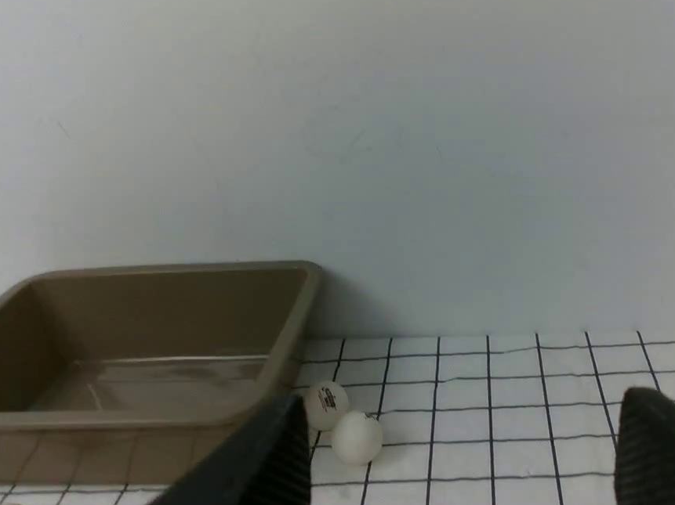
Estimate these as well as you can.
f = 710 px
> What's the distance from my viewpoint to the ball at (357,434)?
0.540 m
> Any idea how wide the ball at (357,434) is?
0.039 m
